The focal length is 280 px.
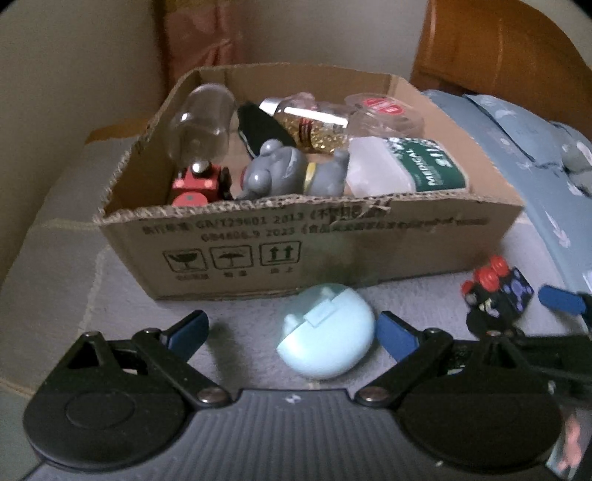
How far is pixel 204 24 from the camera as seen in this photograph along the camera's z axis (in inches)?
20.74

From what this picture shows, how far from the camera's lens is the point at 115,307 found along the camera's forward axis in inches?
6.08

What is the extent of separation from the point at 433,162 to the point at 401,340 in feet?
0.438

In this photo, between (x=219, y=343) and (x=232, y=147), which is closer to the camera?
(x=219, y=343)

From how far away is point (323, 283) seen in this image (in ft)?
0.527

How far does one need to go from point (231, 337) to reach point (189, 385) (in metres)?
0.092

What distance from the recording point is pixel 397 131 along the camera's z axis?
226 millimetres

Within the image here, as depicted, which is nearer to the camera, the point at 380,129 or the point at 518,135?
the point at 380,129

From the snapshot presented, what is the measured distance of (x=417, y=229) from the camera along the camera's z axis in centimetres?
13.5

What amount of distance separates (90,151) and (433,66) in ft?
3.522

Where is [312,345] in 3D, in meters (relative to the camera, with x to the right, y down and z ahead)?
(0.009, 0.049, 0.133)

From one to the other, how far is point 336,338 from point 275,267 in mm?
49

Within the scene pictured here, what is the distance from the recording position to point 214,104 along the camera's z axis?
7.93 inches

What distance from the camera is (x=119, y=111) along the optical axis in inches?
17.77

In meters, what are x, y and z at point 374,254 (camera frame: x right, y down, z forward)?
(0.045, 0.003, 0.147)

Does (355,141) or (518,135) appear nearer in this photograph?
(355,141)

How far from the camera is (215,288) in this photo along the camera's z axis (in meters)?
0.154

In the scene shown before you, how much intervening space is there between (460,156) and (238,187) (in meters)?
0.186

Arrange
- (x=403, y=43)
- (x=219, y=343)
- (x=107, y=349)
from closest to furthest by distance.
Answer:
1. (x=107, y=349)
2. (x=219, y=343)
3. (x=403, y=43)

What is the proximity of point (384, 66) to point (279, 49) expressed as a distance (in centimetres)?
44.8

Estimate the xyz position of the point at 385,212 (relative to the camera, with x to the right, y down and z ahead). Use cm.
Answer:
(4.2, -1.7, 12.1)

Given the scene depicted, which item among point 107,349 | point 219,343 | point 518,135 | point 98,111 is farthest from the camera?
point 518,135

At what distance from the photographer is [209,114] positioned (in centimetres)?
18.8
